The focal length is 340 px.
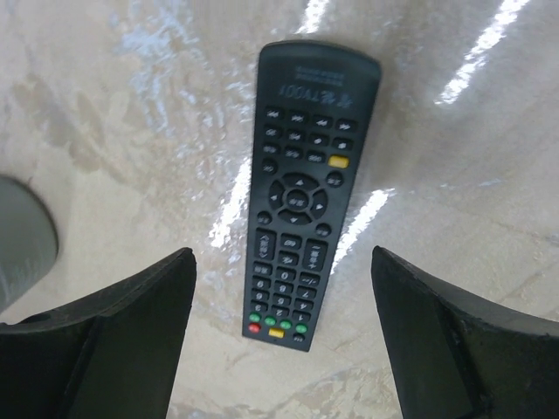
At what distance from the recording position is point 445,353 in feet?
0.268

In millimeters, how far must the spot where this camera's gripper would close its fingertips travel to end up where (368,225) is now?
57

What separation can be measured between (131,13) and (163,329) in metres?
0.137

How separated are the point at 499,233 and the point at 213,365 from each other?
229mm

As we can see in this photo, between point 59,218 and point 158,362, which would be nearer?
point 158,362

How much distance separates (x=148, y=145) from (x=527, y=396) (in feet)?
0.607

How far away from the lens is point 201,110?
0.169 meters

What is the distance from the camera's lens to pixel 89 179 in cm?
20.6

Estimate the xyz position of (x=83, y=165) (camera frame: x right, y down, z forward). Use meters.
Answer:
(-0.120, -0.029, 0.201)

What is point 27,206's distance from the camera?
0.211 metres

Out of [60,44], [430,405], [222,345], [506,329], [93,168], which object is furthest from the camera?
[222,345]

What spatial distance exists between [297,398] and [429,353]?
0.223m

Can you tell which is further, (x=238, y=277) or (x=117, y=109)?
(x=238, y=277)

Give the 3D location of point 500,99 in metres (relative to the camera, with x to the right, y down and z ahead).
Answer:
(0.088, -0.048, 0.140)

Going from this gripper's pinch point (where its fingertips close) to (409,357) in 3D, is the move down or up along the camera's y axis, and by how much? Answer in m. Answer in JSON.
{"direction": "down", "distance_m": 0.026}

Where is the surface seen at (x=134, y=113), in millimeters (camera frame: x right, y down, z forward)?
(-78, -53, 177)

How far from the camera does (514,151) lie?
14.9cm

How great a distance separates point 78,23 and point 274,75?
4.13 inches

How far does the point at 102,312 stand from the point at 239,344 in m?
0.194

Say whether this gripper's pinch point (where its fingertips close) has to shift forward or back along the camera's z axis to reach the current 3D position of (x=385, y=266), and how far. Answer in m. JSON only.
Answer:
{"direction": "back", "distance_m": 0.020}

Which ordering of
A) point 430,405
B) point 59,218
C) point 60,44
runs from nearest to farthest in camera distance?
1. point 430,405
2. point 60,44
3. point 59,218

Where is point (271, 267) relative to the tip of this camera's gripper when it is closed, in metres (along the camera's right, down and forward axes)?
(-0.007, 0.010, 0.036)

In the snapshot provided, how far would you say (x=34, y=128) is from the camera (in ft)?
0.640

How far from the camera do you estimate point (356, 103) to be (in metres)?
0.130

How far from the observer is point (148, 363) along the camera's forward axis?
0.097 m

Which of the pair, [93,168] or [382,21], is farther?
[93,168]

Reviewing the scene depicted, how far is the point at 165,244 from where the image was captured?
22.1cm
